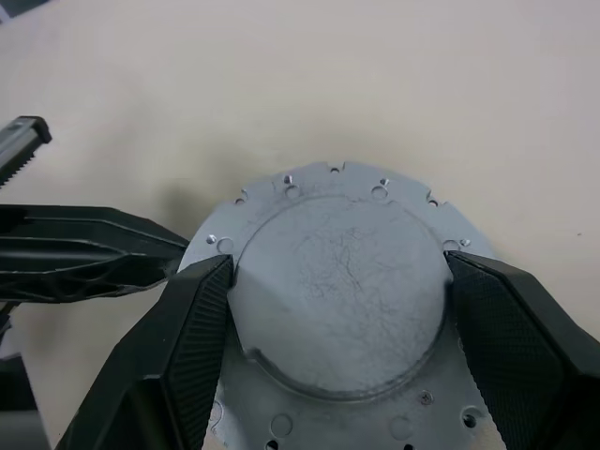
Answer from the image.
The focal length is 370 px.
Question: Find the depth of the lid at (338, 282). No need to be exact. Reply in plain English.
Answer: The image puts the lid at (338, 282) at a depth of 9 centimetres.

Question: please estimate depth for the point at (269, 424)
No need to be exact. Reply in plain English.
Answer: The distance between the camera and the point at (269, 424) comes out to 8 centimetres.

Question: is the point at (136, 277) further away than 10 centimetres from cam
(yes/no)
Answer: yes

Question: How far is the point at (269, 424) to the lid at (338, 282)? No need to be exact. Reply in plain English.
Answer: Measured point to point, the point at (269, 424) and the lid at (338, 282) are 4 centimetres apart.

